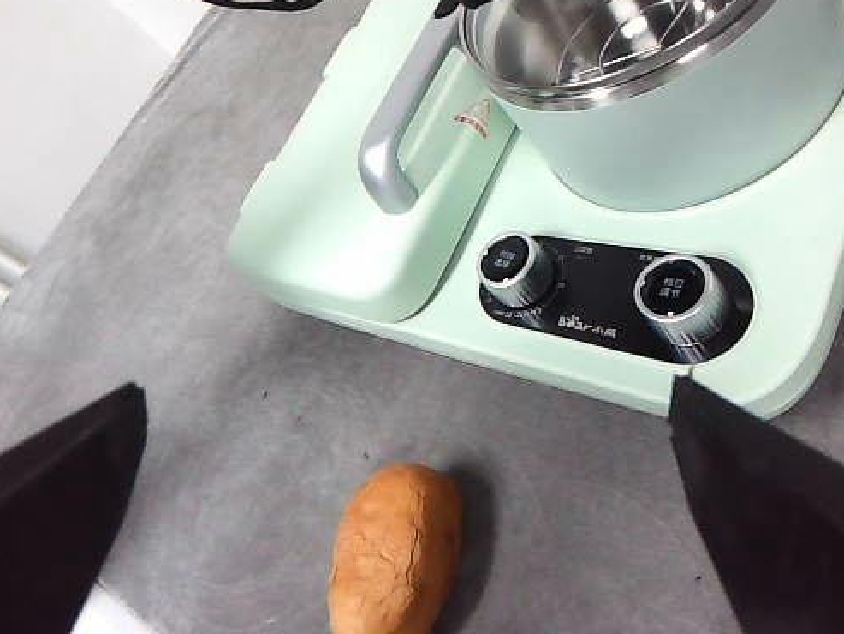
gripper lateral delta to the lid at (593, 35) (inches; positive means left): -3.5
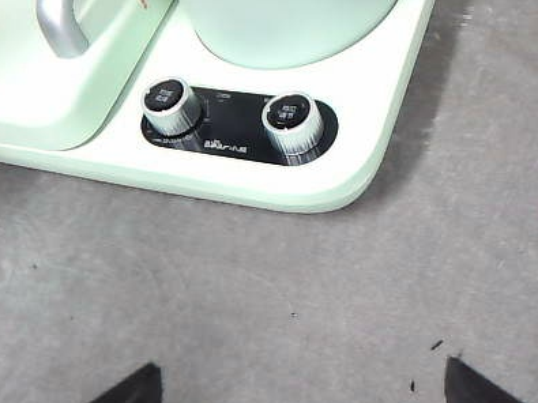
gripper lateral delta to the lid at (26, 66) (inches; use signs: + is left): +7.2
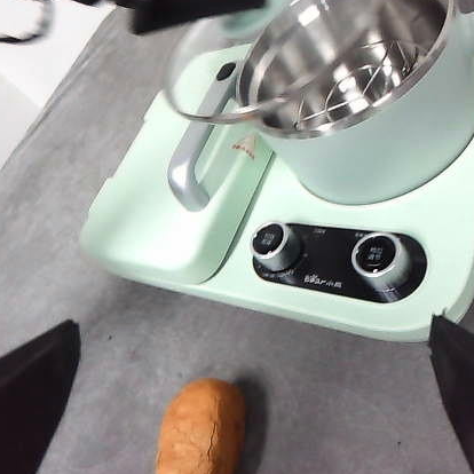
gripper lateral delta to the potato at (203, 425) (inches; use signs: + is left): +1.4
